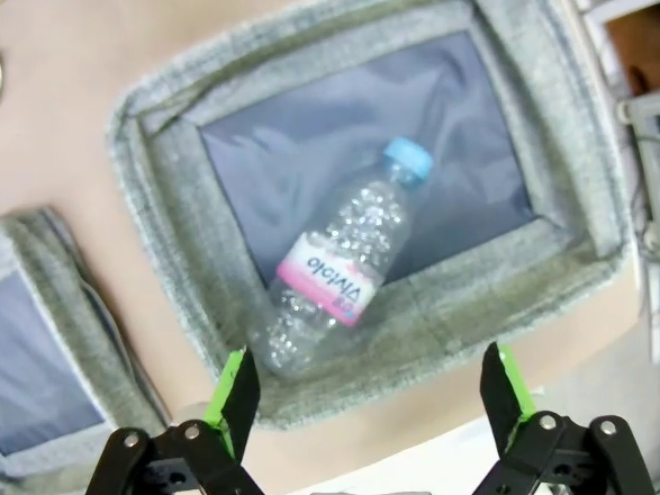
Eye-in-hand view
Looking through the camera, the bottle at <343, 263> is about 0.246 m away.
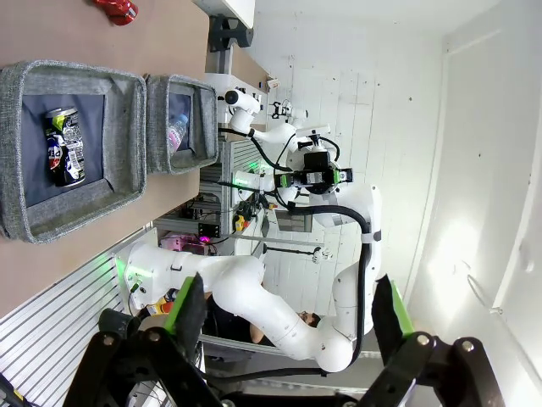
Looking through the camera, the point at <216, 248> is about 2.174 m away.
